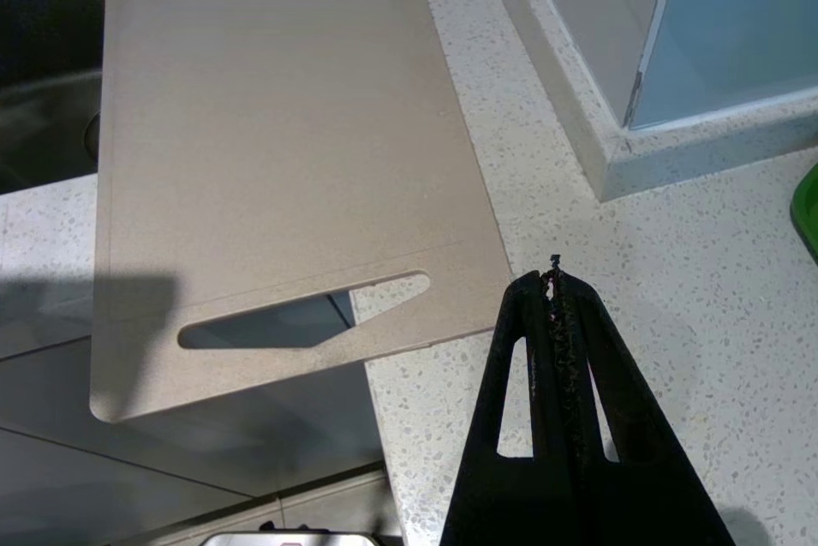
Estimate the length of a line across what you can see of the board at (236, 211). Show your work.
Physical size ≈ 25.0 cm
Edges: (97, 211), (492, 211)
Size in the image = 492 - 97 = 395 px
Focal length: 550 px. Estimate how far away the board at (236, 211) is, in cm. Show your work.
Depth = focal length · physical size / size in the image = 550 · 25.0 / 395 = 34.8 cm
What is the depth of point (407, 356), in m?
0.311
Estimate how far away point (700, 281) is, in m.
0.330
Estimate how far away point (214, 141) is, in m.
0.372
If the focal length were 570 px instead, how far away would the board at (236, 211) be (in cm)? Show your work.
Depth = focal length · physical size / size in the image = 570 · 25.0 / 395 = 36.1 cm
